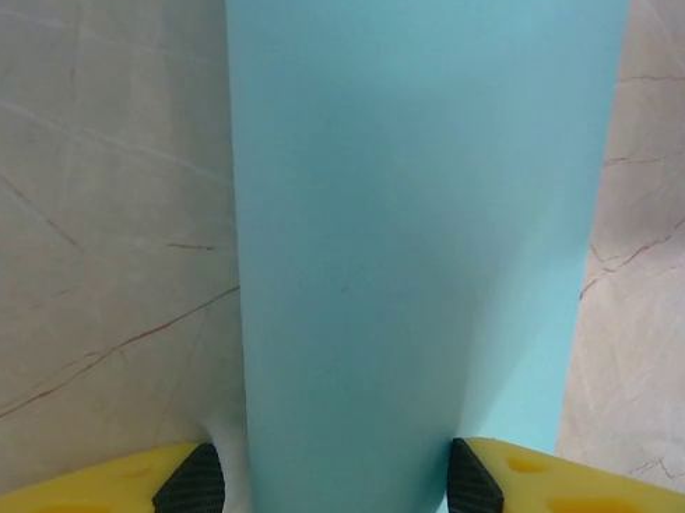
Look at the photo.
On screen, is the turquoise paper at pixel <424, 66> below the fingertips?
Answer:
no
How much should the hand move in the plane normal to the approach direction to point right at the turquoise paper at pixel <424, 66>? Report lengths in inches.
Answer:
right 0.6 in, up 2.4 in
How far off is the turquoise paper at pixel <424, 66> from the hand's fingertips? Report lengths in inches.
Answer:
2.6 in
